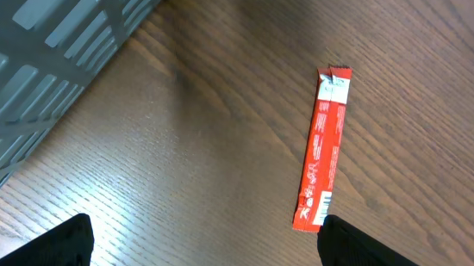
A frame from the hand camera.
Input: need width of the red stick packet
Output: 3.0 centimeters
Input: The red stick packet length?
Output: 15.6 centimeters
